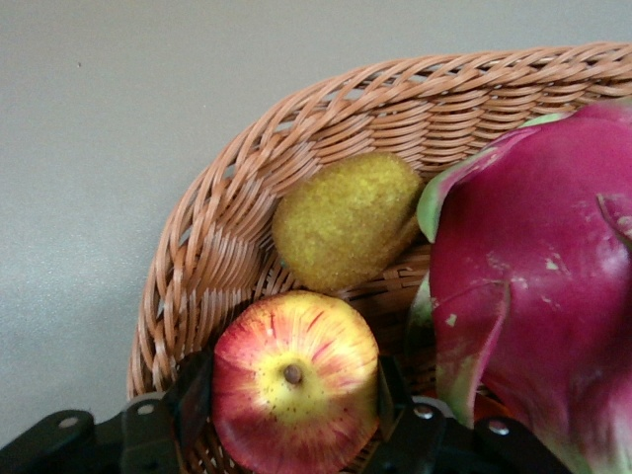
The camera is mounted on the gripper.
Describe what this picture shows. A black gripper is positioned around a round piece of fruit in a wicker basket that also holds other fruit, on a plain grey surface.
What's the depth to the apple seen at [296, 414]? Roughly 13.4 centimetres
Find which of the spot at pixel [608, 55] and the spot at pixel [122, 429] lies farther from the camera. The spot at pixel [608, 55]
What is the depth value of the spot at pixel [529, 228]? Roughly 11.7 centimetres
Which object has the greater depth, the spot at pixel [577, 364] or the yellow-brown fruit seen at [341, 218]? The yellow-brown fruit seen at [341, 218]
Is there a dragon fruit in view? Yes, there is.
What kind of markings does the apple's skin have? Red streaks over yellow
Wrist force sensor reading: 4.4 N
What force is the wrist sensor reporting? The wrist sensor is reporting 4.4 N.
